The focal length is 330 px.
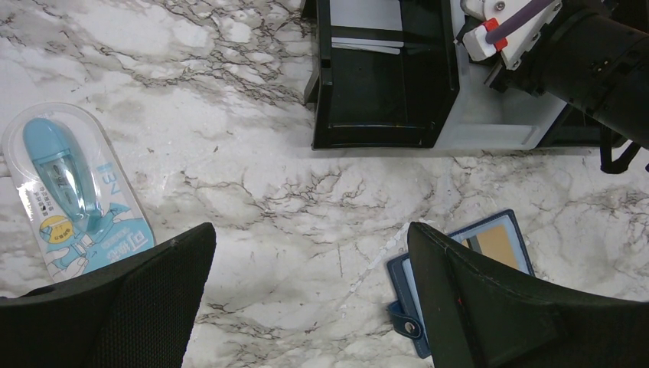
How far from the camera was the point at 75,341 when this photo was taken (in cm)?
6.5

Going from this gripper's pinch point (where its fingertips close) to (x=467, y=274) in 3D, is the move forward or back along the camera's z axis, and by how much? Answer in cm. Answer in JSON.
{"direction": "back", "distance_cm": 6.0}

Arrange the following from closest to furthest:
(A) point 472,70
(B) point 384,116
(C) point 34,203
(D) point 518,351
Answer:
(D) point 518,351, (C) point 34,203, (B) point 384,116, (A) point 472,70

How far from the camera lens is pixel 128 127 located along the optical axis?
0.289 metres

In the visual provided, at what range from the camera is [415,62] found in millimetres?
330

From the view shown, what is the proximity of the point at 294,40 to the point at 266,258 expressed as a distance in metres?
0.216

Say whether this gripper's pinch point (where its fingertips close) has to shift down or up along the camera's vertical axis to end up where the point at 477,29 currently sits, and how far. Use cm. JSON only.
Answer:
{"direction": "up", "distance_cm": 11.7}

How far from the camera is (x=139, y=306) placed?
8.8 centimetres

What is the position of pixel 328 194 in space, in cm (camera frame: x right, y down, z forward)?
(0.1, 0.6, 32.5)

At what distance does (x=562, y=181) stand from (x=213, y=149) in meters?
0.397

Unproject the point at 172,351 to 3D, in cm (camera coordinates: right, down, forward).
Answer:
(-5.0, 5.3, 10.7)

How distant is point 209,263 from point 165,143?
0.194 meters

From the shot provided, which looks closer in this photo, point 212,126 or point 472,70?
point 212,126

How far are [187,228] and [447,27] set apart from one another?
285 mm

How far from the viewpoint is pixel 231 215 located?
0.302m

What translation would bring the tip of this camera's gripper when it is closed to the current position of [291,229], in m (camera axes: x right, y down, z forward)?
(-0.027, 0.020, 0.164)

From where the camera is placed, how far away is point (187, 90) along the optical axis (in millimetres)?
303

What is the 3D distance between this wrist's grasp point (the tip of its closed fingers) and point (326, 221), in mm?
173

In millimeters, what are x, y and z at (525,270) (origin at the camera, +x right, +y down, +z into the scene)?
(215, 89, 358)

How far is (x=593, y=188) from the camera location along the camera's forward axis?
1.321ft

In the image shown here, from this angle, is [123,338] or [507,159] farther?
[507,159]

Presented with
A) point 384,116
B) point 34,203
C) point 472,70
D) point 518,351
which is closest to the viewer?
point 518,351

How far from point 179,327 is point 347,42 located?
306mm

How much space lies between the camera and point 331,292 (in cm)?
31.6

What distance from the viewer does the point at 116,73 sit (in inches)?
11.43

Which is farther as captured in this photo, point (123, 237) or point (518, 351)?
point (123, 237)

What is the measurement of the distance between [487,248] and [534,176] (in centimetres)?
11.1
